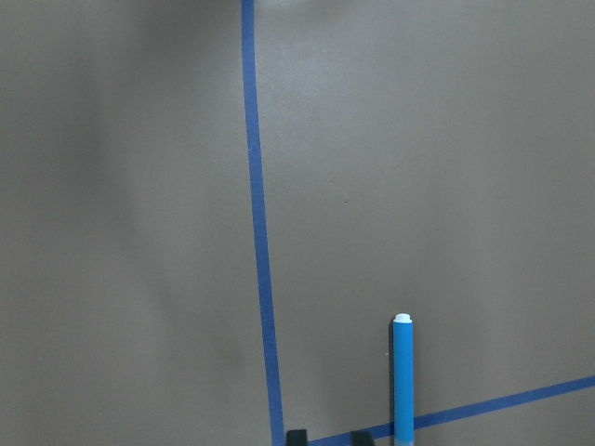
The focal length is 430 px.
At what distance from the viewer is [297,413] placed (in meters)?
0.328

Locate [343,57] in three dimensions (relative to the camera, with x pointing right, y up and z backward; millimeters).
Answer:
(39, 142, -366)

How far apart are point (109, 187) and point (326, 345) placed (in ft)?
0.655

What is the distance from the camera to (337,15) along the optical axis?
0.367m

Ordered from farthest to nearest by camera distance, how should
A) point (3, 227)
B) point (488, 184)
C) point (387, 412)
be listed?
point (488, 184)
point (387, 412)
point (3, 227)

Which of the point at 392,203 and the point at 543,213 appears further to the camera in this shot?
the point at 543,213

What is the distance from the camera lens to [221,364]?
0.313 m

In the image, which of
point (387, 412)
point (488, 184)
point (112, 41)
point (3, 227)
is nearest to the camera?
point (3, 227)

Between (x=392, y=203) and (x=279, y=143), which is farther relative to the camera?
(x=392, y=203)

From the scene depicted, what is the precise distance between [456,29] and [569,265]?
25.6cm

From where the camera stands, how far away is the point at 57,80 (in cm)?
29.5

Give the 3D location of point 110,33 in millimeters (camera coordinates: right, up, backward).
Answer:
(-134, 137, -308)

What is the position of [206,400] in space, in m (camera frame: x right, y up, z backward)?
(-0.065, -0.126, -0.308)

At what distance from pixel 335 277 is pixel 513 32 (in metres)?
0.309

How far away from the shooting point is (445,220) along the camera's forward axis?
0.385 meters

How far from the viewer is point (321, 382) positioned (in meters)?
0.336

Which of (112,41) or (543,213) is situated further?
(543,213)

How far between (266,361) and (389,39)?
29.2 centimetres

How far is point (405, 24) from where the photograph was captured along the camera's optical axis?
38.8cm

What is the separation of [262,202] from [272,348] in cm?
11.2

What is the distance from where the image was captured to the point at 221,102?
1.080 ft

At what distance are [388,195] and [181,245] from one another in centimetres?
17.5

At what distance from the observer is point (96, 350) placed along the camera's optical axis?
0.288 meters
